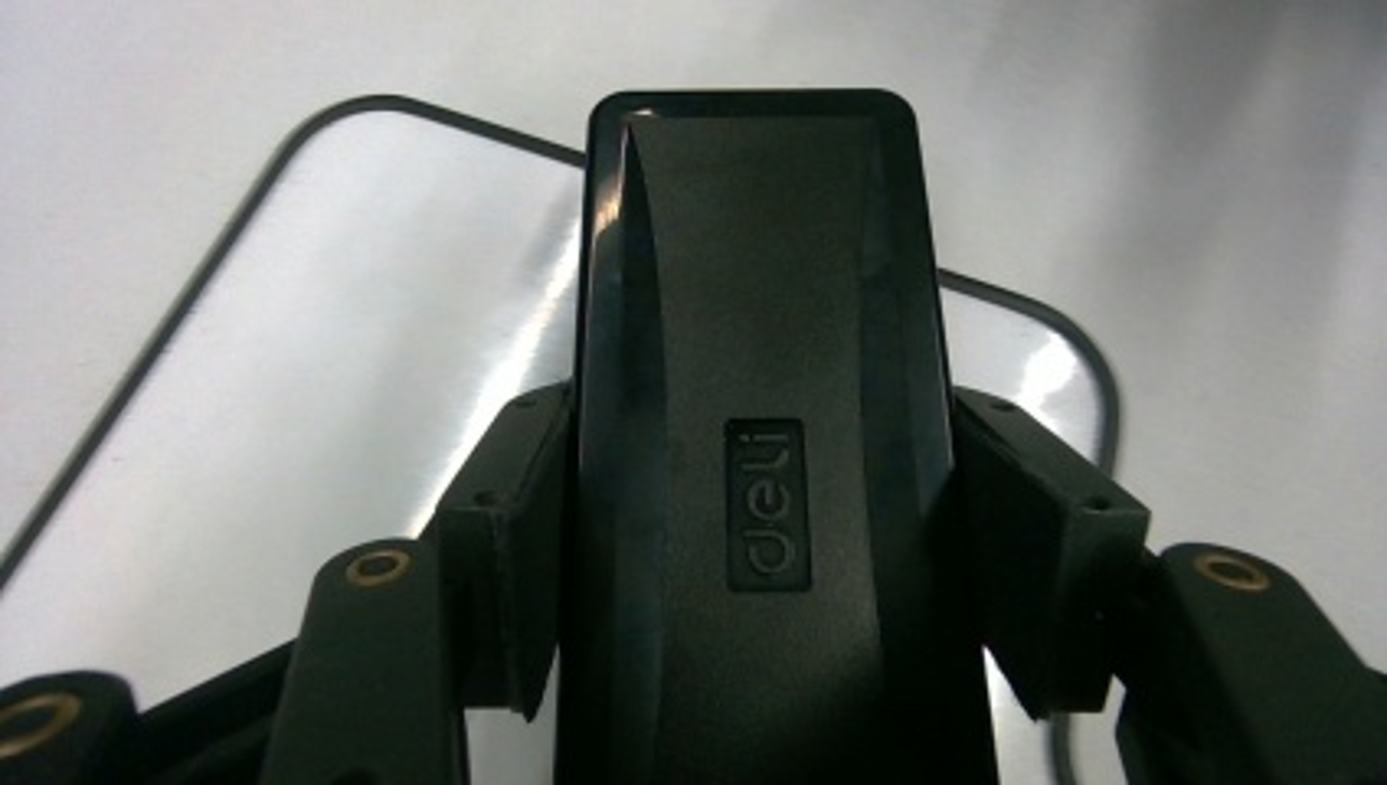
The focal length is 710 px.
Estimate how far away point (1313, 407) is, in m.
0.13
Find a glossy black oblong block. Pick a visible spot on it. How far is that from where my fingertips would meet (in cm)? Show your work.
Where the fingertips would meet: pixel (754, 440), depth ~ 11.4 cm
Glossy black oblong block: pixel (773, 662), depth ~ 7.5 cm
Forward = object depth - fingertip depth = 7.5 - 11.4 = -3.9 cm
Right of the fingertips ~ -0.1 cm
Down from the fingertips ~ 2.1 cm
Distance = sqrt(forward**2 + right**2 + down**2) = sqrt((-3.9)**2 + (-0.1)**2 + 2.1**2) = 4.4 cm
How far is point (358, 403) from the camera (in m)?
0.13
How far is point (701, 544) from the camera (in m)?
0.08
